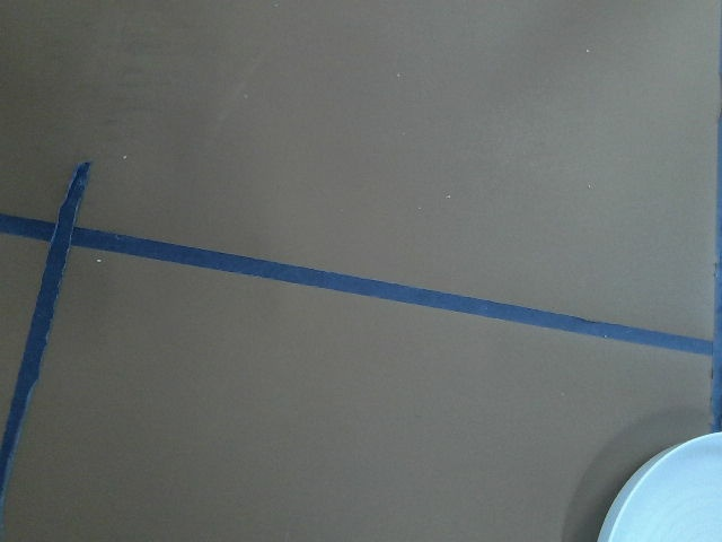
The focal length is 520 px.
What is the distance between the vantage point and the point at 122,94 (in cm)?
28.7

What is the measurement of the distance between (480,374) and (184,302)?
17.2 cm

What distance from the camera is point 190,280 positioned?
28.2 centimetres

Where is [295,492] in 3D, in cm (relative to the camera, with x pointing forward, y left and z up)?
(28.0, 3.5, -11.6)

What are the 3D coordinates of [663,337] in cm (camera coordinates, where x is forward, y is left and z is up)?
(33.5, -19.4, -4.0)

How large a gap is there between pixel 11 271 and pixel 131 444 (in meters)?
0.107

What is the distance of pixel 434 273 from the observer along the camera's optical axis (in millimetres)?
310

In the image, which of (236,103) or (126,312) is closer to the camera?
(126,312)

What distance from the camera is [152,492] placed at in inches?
10.47

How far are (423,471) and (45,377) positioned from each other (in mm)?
204

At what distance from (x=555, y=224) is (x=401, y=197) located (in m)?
0.101

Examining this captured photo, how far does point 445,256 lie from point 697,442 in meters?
0.190

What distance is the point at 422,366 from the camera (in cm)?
30.2

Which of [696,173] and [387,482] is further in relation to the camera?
[696,173]

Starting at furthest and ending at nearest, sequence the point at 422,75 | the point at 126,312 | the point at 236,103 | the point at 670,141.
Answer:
1. the point at 670,141
2. the point at 422,75
3. the point at 236,103
4. the point at 126,312

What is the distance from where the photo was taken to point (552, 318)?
321 millimetres

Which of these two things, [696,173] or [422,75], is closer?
[422,75]

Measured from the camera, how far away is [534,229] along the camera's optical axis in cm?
32.6

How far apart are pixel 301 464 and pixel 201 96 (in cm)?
21.1

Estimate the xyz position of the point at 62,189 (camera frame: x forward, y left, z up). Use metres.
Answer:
(0.275, 0.157, 0.045)

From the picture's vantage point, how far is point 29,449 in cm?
25.7

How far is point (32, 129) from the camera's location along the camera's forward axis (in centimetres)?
27.5

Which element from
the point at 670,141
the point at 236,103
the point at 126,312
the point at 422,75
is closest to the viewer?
the point at 126,312
